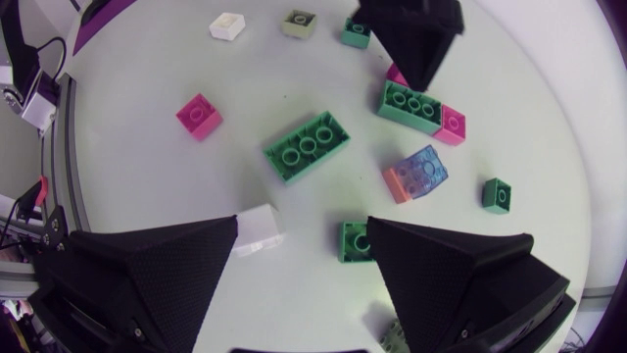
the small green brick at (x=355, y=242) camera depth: 15 centimeters.
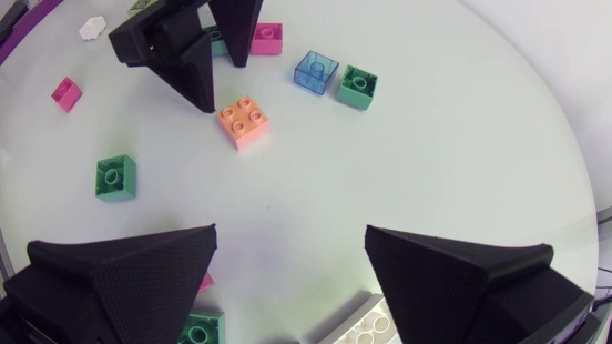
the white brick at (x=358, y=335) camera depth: 14 centimeters.
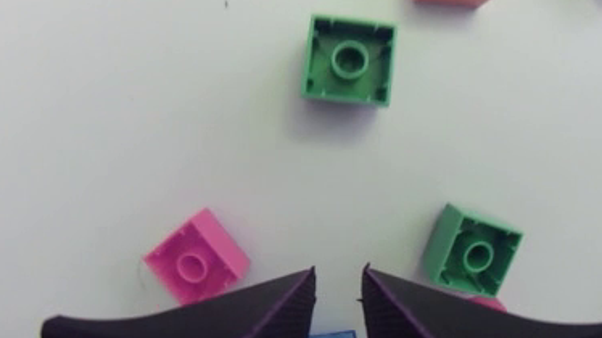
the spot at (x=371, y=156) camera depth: 14 centimeters.
